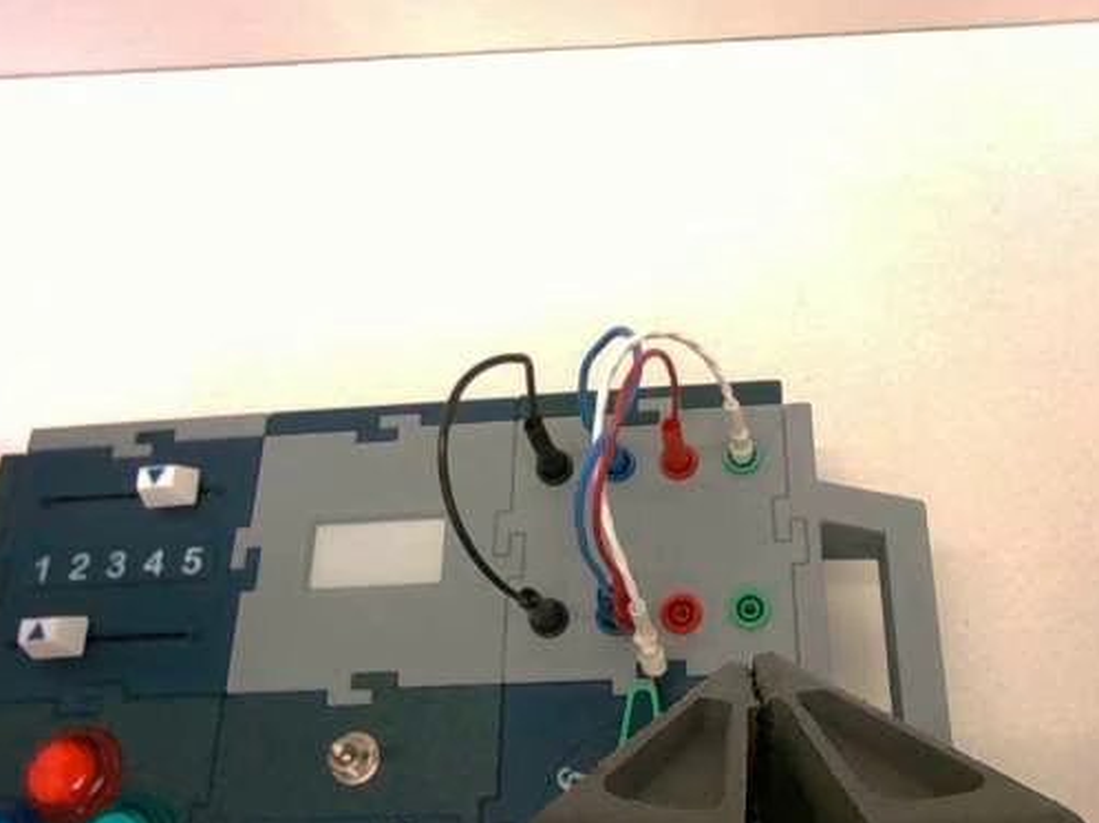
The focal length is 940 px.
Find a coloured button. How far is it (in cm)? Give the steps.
Location: (76, 773)
Opposite edges: (25, 776), (115, 776)
Apparent size = 115 − 25 = 90 px
True size ≈ 2.9 cm
Depth = focal length × true size / apparent size = 940 × 2.9 / 90 = 30.3 cm
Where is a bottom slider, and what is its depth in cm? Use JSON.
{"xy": [51, 636], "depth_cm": 32.6}
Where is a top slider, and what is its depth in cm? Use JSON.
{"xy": [168, 486], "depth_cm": 33.7}
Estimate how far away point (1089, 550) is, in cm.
40.0
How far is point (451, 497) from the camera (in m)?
0.341
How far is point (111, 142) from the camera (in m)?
0.540
